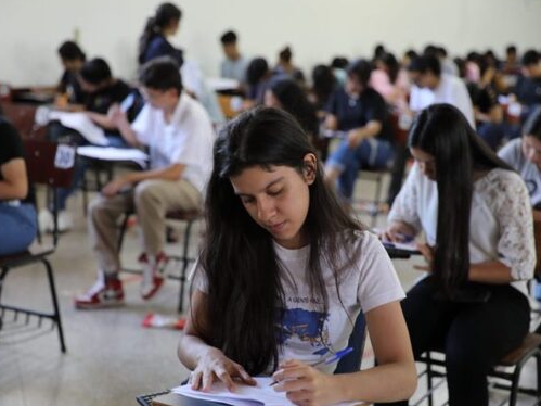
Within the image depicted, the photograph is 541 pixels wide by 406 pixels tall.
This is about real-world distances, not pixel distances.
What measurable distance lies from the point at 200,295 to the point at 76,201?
15.1 feet

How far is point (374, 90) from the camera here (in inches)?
229

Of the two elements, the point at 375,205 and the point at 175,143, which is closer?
the point at 175,143

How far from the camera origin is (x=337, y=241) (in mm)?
1605

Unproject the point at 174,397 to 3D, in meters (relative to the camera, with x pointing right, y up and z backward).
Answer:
(-0.16, -0.33, -1.43)

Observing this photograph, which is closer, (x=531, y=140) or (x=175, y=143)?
(x=531, y=140)

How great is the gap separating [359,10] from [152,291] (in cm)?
815

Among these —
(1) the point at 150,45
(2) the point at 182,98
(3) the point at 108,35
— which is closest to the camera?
(2) the point at 182,98

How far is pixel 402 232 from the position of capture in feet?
8.60

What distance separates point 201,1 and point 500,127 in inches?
132

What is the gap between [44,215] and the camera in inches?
201

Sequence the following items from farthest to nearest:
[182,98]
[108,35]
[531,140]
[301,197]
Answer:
[108,35] → [182,98] → [531,140] → [301,197]

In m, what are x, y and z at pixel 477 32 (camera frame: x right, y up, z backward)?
(3.61, 2.98, -14.76)

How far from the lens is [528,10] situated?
53.4ft

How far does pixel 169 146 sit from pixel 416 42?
9731 millimetres

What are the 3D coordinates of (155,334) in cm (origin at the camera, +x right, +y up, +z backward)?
(-48, -55, -354)

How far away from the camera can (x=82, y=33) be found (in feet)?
23.8

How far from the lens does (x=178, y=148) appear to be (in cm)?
389

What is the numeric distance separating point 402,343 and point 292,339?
229mm

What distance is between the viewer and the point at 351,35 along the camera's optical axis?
36.8 feet

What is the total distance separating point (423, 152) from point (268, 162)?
97 cm

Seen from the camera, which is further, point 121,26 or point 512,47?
point 512,47

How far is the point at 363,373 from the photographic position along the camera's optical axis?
56.6 inches
